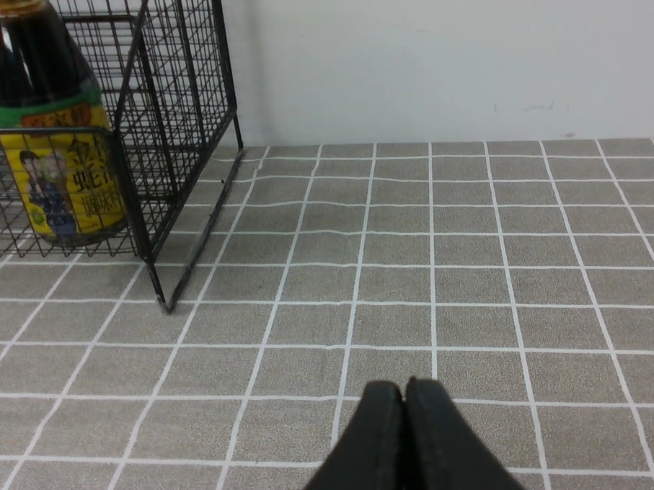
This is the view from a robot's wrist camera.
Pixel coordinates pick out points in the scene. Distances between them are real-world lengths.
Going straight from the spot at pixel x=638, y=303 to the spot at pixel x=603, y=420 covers 0.104 m.
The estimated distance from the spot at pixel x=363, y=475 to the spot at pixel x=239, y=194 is 0.466 m.
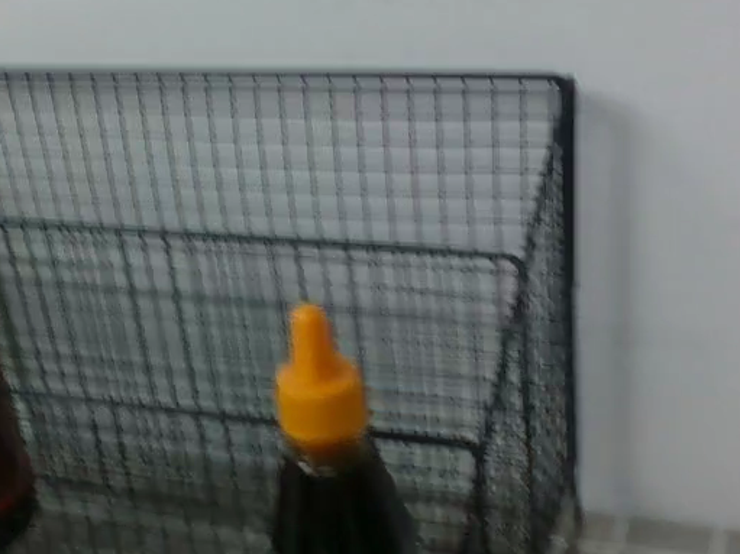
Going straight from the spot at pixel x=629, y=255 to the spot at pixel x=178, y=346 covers 0.256 m.
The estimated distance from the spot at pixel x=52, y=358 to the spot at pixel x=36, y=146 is 0.132 m.
